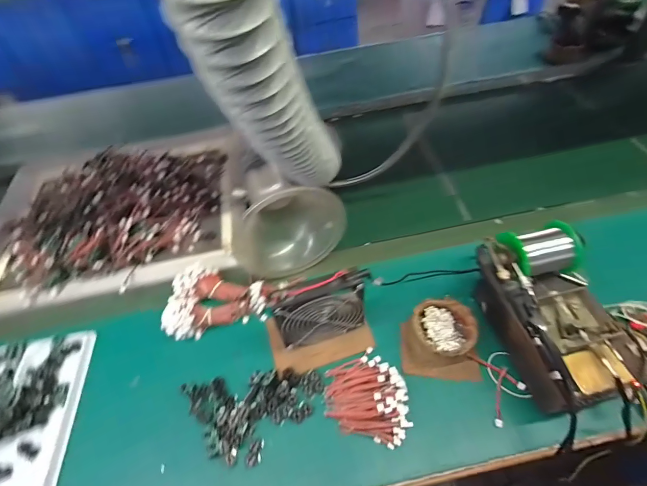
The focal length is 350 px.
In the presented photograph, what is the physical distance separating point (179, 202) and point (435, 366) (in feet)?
1.801

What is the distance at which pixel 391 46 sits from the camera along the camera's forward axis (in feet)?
2.765

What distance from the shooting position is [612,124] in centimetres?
80.6

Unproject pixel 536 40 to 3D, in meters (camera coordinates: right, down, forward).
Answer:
(0.628, -0.599, 1.030)

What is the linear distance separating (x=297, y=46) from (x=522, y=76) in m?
1.969

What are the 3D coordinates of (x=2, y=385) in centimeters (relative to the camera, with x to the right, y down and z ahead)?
(-45.1, 19.9, 48.9)

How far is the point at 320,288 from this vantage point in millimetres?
434

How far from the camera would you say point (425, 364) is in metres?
0.466

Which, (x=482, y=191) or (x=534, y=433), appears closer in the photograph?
(x=534, y=433)

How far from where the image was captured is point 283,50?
305 millimetres

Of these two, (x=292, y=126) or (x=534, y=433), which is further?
(x=534, y=433)

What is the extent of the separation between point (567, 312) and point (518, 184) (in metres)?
0.341

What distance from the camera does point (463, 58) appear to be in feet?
4.228

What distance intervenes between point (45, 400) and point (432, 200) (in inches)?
32.63

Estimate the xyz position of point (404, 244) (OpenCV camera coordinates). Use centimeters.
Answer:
(21.7, 0.5, 93.0)

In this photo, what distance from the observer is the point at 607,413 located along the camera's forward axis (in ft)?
1.432

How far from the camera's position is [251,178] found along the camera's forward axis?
59.0 cm

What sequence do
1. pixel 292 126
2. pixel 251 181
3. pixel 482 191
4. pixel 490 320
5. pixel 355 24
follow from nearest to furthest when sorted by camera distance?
1. pixel 292 126
2. pixel 490 320
3. pixel 251 181
4. pixel 482 191
5. pixel 355 24

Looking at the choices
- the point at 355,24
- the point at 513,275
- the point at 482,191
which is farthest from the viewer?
the point at 355,24

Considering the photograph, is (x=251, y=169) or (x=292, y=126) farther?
(x=251, y=169)

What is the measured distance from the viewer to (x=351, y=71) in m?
0.924

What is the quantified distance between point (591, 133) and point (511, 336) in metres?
0.700

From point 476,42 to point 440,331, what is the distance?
1159 millimetres
